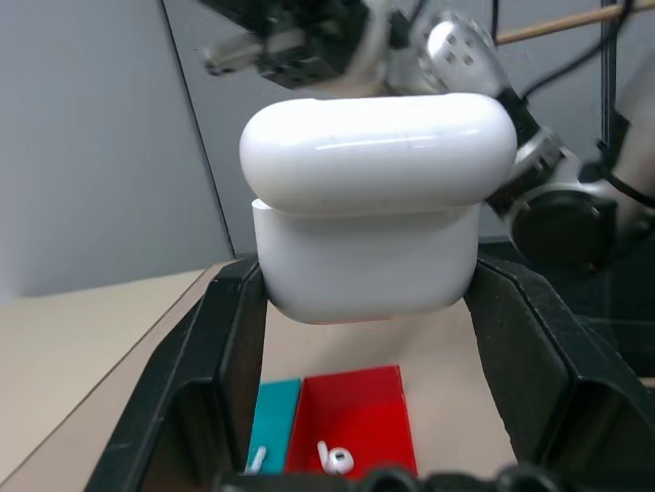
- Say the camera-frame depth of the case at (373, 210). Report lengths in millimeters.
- 76 millimetres
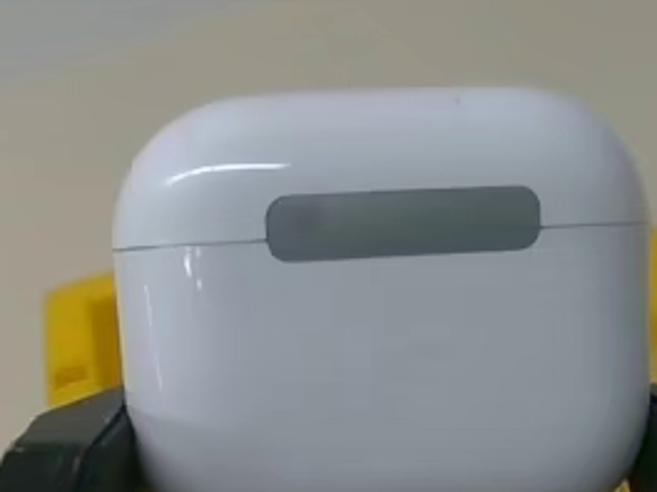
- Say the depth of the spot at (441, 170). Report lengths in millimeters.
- 87 millimetres
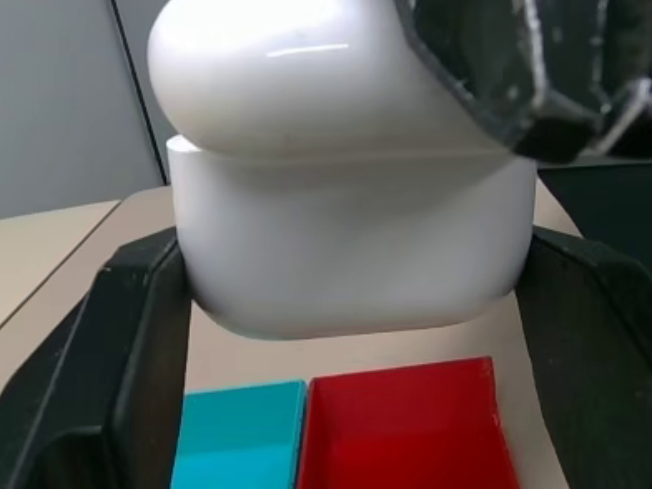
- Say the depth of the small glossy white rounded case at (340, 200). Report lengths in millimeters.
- 80 millimetres
